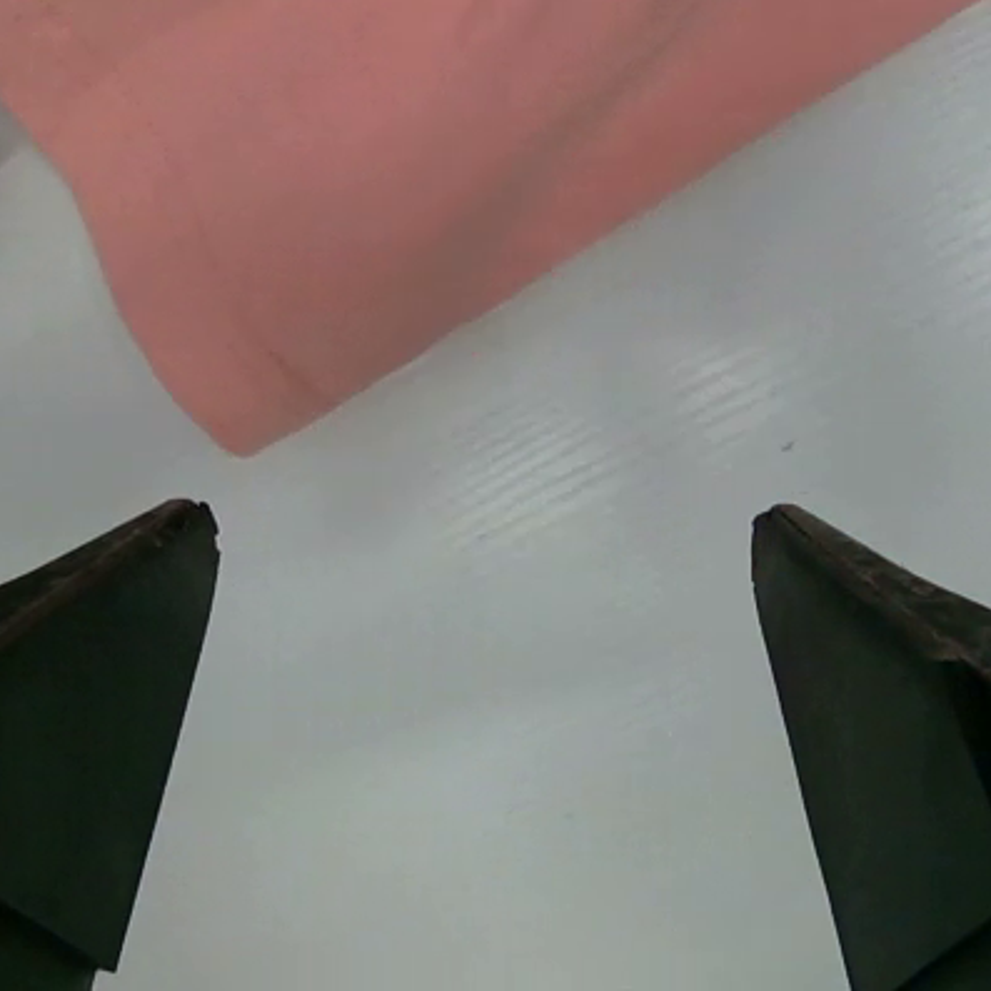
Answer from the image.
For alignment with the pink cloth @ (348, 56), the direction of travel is left.
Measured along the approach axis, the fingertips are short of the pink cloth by 0.112 metres.
